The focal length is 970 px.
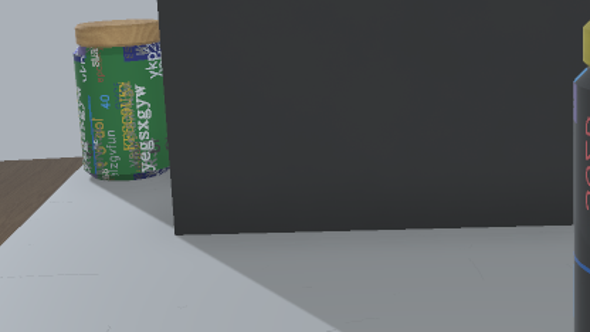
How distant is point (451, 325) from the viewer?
0.415m

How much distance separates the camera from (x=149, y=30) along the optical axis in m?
0.699

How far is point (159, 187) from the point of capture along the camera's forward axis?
0.687 m

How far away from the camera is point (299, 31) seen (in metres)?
0.537

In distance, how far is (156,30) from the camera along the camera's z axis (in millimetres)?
706

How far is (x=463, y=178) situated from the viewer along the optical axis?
0.544 metres

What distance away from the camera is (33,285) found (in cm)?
50.2
